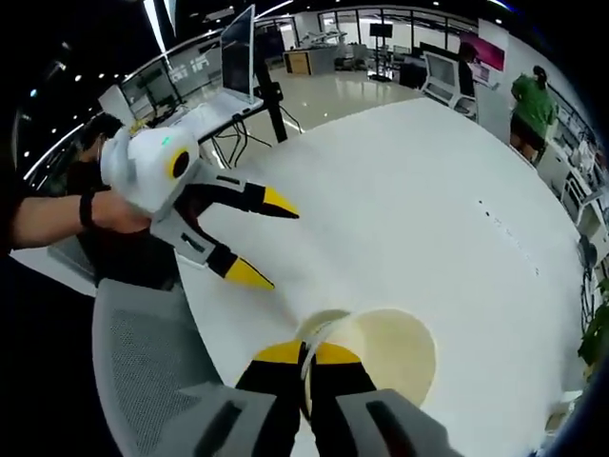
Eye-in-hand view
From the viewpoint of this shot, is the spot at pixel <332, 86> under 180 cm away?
Nope
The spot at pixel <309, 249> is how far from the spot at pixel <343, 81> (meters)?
Approximately 4.012 m
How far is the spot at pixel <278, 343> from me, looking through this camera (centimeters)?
Approximately 25.7 cm
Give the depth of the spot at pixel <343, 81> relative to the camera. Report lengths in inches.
Approximately 110.7 in
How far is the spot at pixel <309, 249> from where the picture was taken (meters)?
Approximately 0.326 m
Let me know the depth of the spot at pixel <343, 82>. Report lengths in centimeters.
Approximately 276.8 cm
